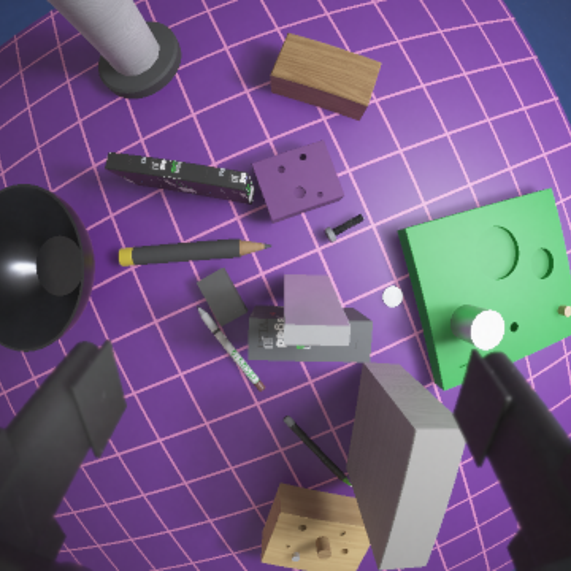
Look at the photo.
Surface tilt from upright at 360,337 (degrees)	90
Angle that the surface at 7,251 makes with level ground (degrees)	55
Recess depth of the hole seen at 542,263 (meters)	0.009
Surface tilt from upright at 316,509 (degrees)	0
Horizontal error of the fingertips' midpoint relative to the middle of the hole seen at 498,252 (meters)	0.216
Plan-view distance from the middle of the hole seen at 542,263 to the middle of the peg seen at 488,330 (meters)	0.111
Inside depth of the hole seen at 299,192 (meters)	0.004
